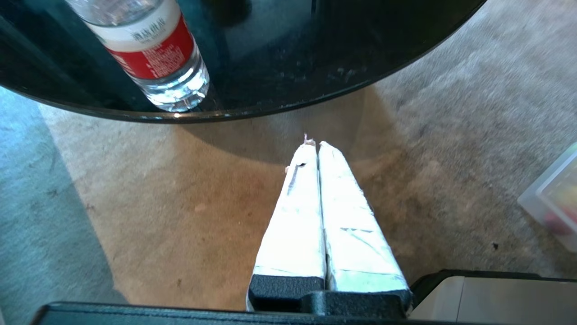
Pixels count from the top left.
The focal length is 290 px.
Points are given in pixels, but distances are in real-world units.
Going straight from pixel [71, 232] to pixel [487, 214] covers 1.014 metres.
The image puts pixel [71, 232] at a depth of 0.708 metres.
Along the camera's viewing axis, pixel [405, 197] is 0.722 metres out.
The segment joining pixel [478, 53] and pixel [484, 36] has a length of 0.072 metres.
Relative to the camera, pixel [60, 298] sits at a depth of 0.654 metres.
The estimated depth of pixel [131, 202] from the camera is 0.727 metres.
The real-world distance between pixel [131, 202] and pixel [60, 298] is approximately 0.250 metres.
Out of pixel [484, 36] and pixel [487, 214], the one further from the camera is pixel [484, 36].
